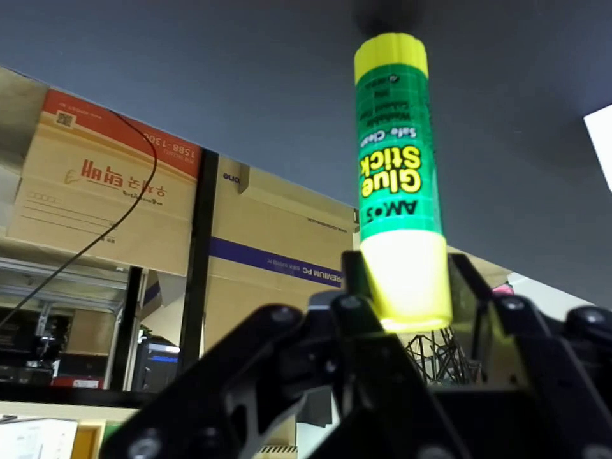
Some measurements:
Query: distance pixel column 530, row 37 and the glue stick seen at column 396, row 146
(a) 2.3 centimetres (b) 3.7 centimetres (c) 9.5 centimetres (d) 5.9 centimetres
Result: c
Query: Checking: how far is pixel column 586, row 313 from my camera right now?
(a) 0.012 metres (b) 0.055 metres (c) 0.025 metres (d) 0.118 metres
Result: d
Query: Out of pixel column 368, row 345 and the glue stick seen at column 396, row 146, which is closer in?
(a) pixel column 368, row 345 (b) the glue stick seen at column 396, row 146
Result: a
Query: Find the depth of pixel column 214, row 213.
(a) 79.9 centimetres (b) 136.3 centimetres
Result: b
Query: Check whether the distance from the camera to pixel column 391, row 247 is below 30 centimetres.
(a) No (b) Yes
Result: b
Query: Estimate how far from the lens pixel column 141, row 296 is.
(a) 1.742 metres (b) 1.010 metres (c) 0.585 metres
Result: a
